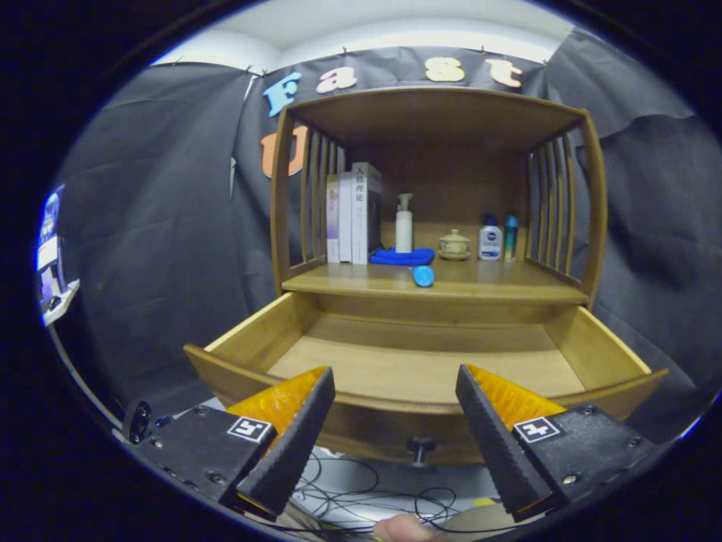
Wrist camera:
Give the 3D distance separating the folded blue cloth at x=402, y=257 and the teal bottle at x=510, y=235.
I'd say 30.4 cm.

Tell me: the small lidded ceramic pot at x=454, y=245 or the wooden drawer at x=593, y=350, which is nearer the camera?
The wooden drawer is in front.

hey which is further back, the teal bottle at x=510, y=235 or the countertop at x=483, y=280
Probably the teal bottle.

Please determine how far apart the small lidded ceramic pot at x=454, y=245 and the wooden drawer at x=593, y=350 are.
Estimated: 42.6 cm.

Guess how far the folded blue cloth at x=402, y=257 is from the lens.
Looks like 54.9 cm.

